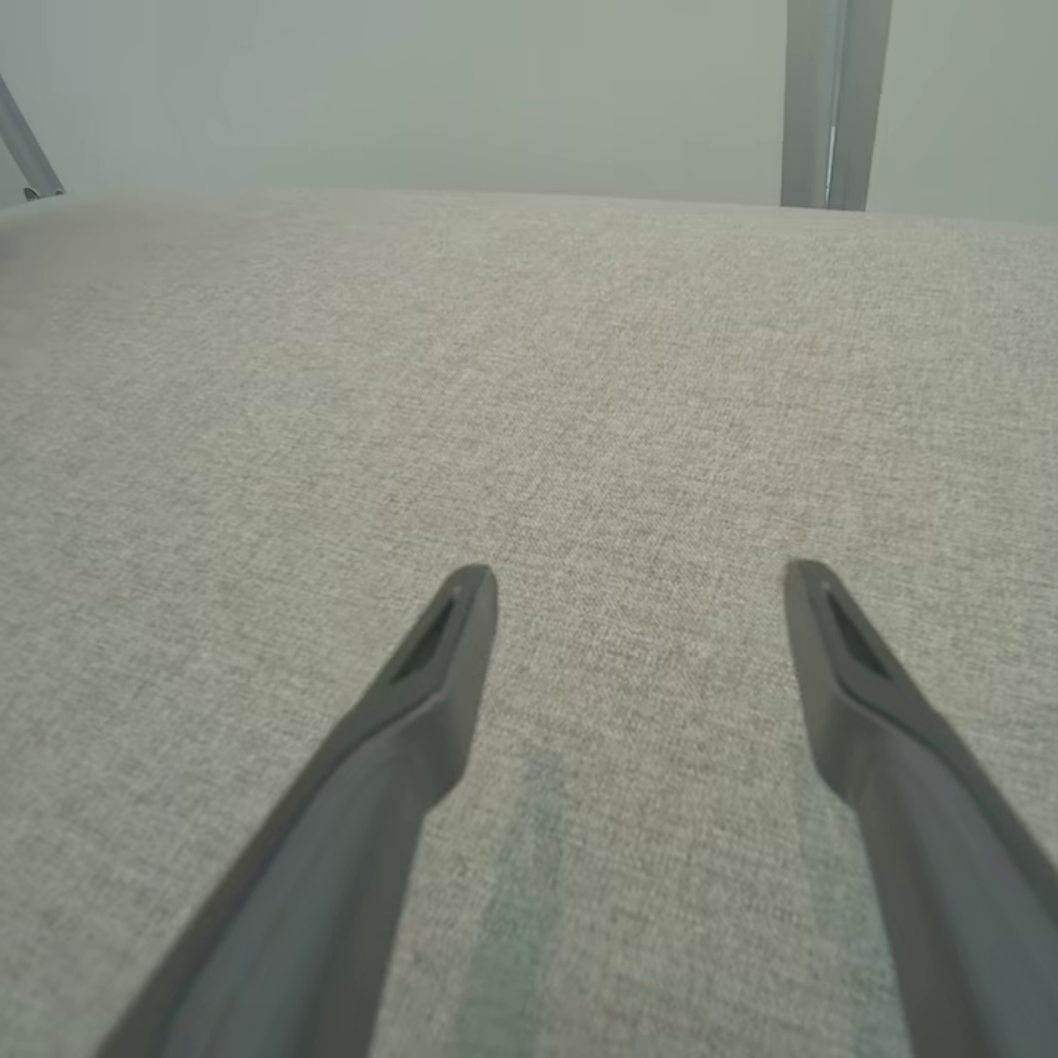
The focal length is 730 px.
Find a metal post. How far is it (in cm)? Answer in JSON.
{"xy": [832, 103], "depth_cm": 55.1}
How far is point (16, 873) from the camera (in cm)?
13.1
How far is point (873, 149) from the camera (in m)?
0.57
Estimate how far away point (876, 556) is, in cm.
15.7
